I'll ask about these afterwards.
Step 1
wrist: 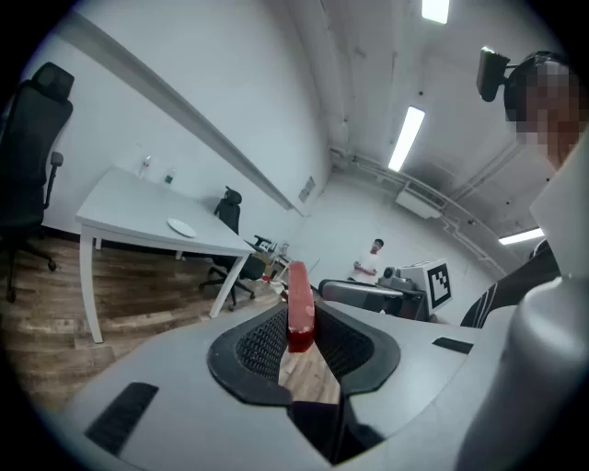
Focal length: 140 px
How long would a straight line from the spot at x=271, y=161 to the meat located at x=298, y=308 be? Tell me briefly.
About 6.6 ft.
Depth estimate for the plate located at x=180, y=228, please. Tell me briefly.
1.9 ft or so.
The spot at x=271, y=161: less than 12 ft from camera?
Yes
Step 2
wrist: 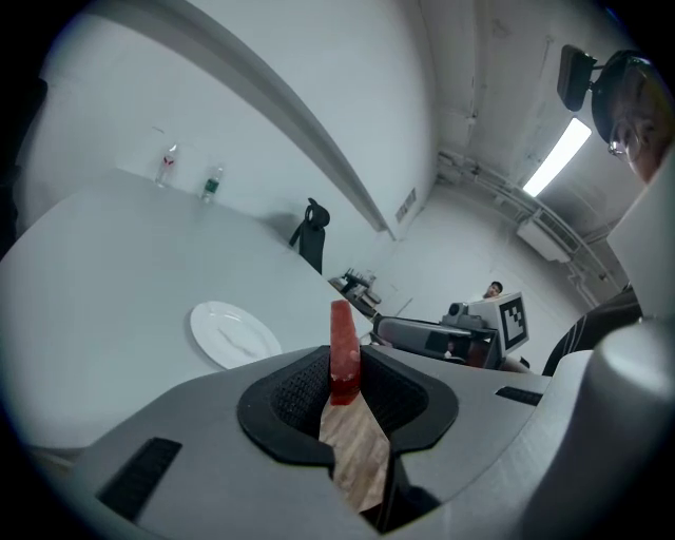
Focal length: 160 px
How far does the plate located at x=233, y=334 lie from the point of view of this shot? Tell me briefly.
0.8 ft or so.
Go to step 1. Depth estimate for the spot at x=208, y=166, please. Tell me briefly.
Close to 4.1 ft.
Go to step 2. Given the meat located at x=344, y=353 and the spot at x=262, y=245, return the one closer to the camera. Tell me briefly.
The meat located at x=344, y=353, by the look of it.
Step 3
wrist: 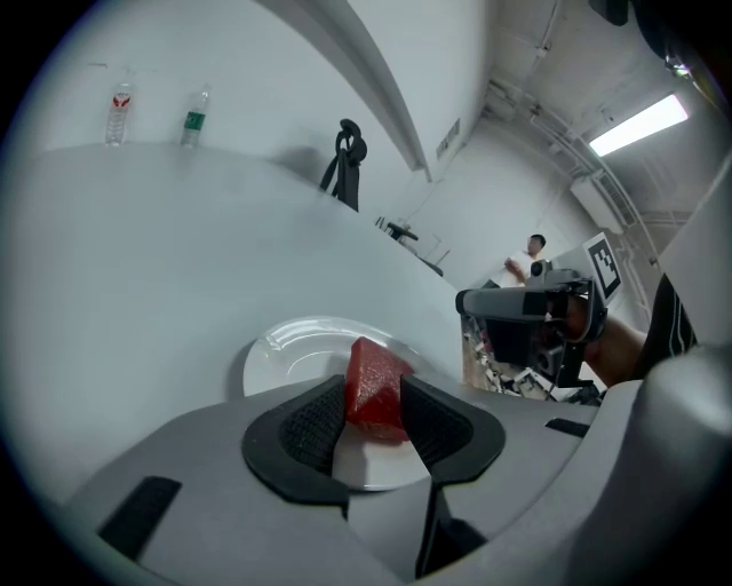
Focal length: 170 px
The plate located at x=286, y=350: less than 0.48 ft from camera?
Yes
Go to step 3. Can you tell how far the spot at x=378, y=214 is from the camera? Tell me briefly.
About 6.9 ft from the camera.
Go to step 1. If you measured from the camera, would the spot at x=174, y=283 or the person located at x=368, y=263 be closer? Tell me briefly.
The spot at x=174, y=283, it seems.
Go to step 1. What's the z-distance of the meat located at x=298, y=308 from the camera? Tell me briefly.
It's about 0.3 ft away.
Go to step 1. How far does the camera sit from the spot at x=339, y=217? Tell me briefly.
Its depth is about 10.9 ft.
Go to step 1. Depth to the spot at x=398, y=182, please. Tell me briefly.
8.2 ft or so.
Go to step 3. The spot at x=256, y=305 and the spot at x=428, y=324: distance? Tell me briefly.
Somewhere around 0.8 ft.
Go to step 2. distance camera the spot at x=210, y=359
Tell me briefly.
Roughly 0.6 ft.
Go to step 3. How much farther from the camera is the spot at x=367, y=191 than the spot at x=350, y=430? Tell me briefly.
4.8 ft more distance.
